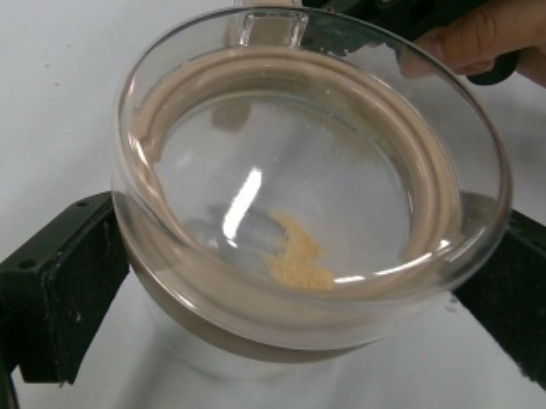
<question>Find the depth of the lid at x=309, y=161. (in centimeters)</question>
<answer>Close to 9.7 cm.</answer>
<question>Find the depth of the spot at x=425, y=178. (in centimeters)</question>
<answer>Close to 9.1 cm.</answer>
<question>Find the depth of the spot at x=379, y=144. (in centimeters)</question>
<answer>Close to 9.8 cm.</answer>
<question>Find the depth of the spot at x=495, y=292. (in centimeters)</question>
<answer>Close to 8.5 cm.</answer>
<question>Find the depth of the spot at x=301, y=111. (in centimeters)</question>
<answer>Close to 10.0 cm.</answer>
